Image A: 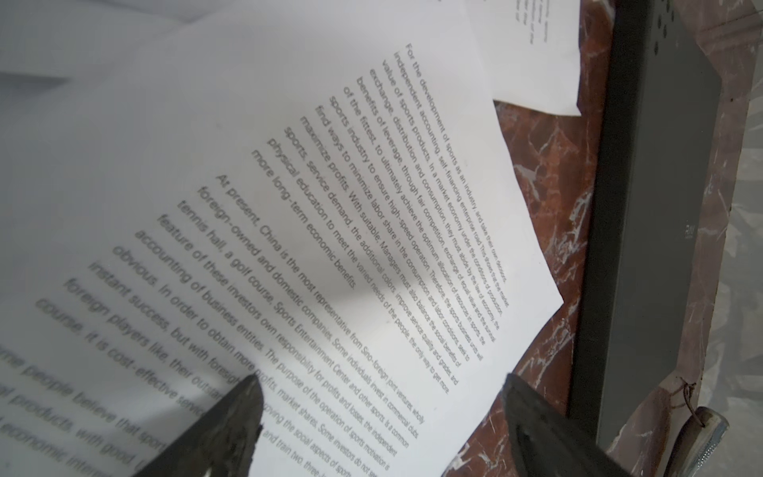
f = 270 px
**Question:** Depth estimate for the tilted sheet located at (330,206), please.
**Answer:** 101 millimeters

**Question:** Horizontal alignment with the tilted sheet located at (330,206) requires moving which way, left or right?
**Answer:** left

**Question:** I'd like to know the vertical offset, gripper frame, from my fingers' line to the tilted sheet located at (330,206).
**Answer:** 52 millimeters up

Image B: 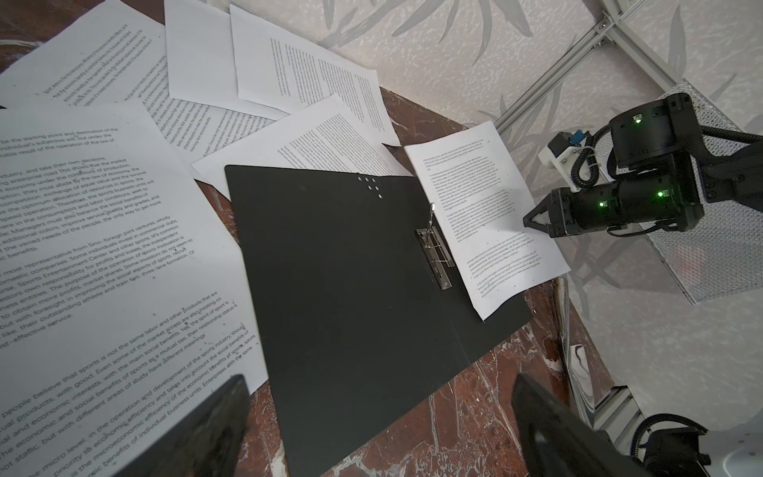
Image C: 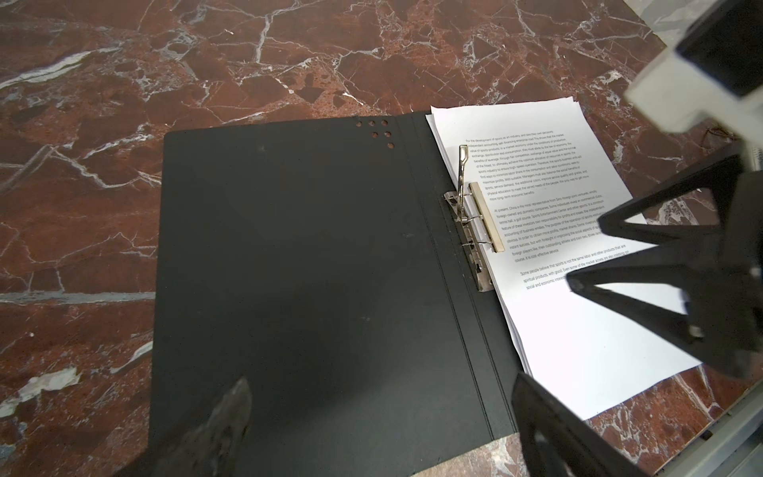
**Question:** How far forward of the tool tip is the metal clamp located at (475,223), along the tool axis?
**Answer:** 184 millimeters

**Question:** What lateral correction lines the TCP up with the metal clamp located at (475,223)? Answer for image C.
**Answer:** 99 millimeters to the right

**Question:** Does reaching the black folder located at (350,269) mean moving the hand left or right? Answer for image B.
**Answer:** left

